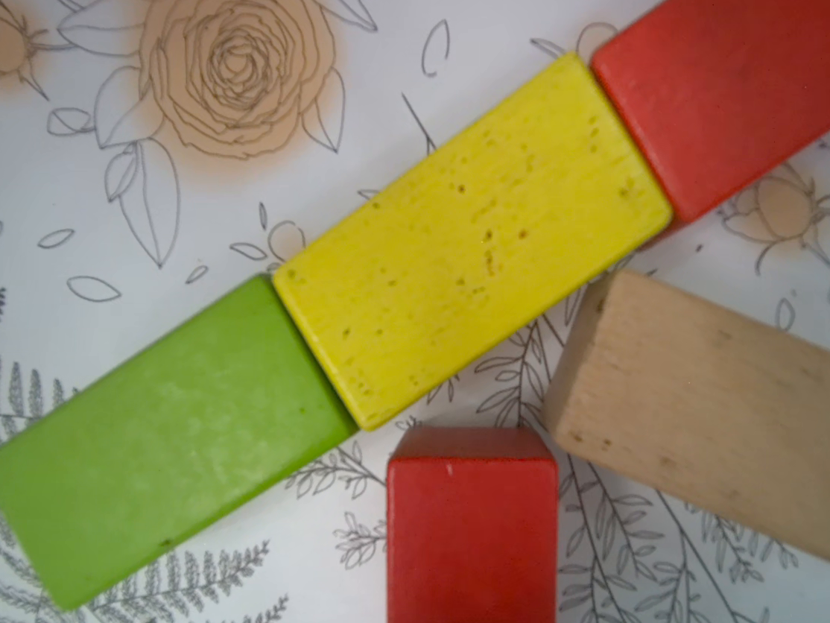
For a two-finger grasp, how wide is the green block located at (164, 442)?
0.030 metres

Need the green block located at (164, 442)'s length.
0.061 metres

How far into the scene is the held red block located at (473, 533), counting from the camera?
0.082 metres

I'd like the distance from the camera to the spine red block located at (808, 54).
0.077 metres

